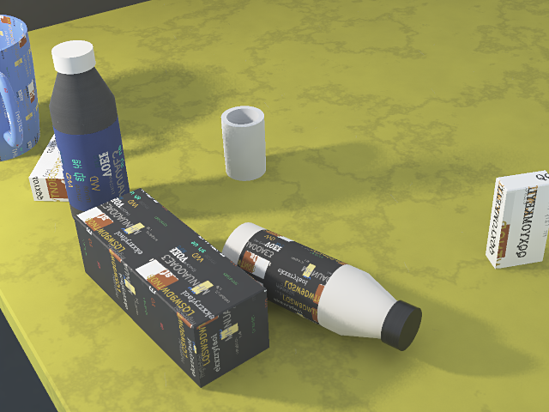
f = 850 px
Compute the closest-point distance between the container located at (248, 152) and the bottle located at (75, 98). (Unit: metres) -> 0.087 metres
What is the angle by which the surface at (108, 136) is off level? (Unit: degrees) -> 90°
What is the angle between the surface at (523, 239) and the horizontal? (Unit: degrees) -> 90°
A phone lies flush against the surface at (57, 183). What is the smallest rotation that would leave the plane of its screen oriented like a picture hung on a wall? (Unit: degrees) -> 0°
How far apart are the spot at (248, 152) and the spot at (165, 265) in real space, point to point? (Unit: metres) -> 0.186 metres
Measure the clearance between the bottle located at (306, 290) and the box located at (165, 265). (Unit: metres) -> 0.009 metres
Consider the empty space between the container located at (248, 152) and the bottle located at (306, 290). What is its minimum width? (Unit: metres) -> 0.109 metres
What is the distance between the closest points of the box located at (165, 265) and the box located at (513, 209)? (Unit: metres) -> 0.182 metres
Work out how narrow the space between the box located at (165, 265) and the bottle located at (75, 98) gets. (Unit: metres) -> 0.040 metres
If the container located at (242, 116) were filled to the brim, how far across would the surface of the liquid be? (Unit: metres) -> 0.027 metres
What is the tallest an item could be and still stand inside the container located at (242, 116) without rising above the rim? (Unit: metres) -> 0.048 metres
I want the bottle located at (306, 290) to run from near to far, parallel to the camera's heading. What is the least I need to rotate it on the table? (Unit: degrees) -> 51°
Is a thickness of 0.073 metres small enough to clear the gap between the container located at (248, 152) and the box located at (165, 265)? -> yes
